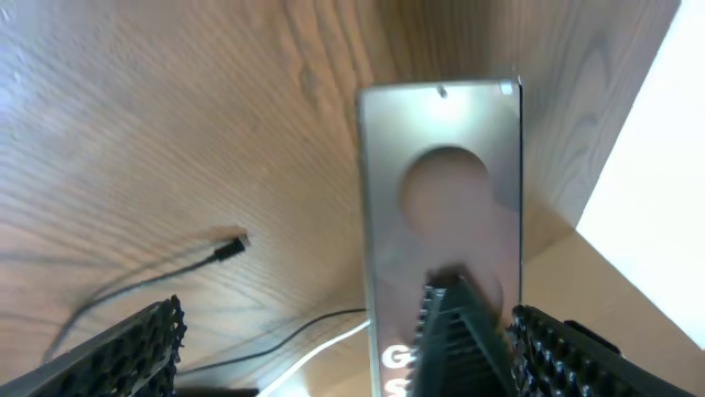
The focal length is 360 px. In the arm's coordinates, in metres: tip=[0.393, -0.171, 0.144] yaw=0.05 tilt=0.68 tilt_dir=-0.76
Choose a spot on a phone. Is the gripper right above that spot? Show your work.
Phone: at (441, 210)
Spot straight below the gripper: (203, 47)
Gap right in the picture ~ 0.064 m
Gap up in the picture ~ -0.033 m
Picture right, in the arm's axes = (cos(yaw), sin(yaw)) = (cos(0.05), sin(0.05)) = (0.999, 0.050)
Picture up, in the arm's axes = (-sin(yaw), cos(yaw)) = (-0.050, 0.999)
Move = gap right * picture right + gap up * picture up = 0.064 * (0.999, 0.050) + (-0.033) * (-0.050, 0.999) = (0.066, -0.030) m
Target = tip + move = (0.393, -0.171) + (0.066, -0.030) = (0.459, -0.201) m
Distance to move = sqrt(0.066**2 + (-0.030)**2) = 0.072 m
Lined up (within 0.02 m)? 0.072 >= 0.02, so no
